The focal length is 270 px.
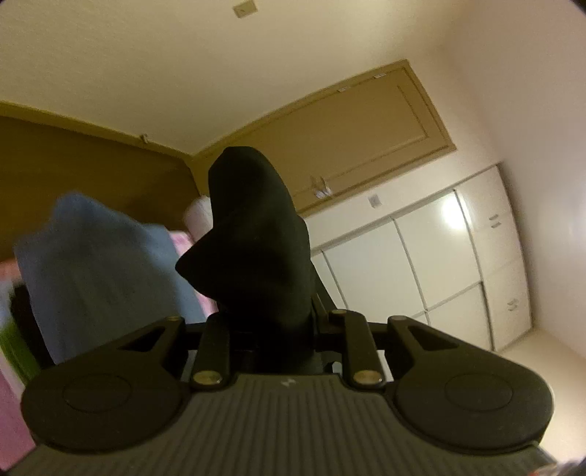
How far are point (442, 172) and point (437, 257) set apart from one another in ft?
2.300

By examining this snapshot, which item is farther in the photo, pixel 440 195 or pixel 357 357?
pixel 440 195

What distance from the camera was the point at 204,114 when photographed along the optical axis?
5.545 feet

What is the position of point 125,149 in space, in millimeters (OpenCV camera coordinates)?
(-1064, -548, 1494)

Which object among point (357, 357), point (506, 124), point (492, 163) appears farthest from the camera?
point (492, 163)

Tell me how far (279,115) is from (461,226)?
175.4 centimetres

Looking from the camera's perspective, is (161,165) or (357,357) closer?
(357,357)

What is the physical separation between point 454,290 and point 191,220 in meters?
2.182

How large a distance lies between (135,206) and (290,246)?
5.441ft

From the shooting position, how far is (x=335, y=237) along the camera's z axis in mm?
2106

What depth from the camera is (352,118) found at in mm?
1970

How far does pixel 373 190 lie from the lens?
2.027m

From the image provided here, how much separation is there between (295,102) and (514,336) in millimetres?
3115

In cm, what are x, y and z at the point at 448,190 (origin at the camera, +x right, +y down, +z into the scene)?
(131.0, -36.0, 197.0)

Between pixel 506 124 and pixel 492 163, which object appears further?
pixel 492 163

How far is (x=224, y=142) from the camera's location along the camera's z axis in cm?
221.8

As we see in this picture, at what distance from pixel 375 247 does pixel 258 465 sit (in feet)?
7.085

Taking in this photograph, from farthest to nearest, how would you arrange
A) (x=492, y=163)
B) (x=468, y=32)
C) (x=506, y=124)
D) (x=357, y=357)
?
(x=492, y=163) → (x=506, y=124) → (x=468, y=32) → (x=357, y=357)

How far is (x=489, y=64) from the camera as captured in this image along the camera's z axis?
1.372m

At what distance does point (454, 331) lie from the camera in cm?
207.4

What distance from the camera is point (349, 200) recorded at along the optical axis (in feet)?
6.754

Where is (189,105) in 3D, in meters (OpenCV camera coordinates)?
(-0.620, -0.804, 1.501)

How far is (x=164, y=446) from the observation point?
0.121 ft
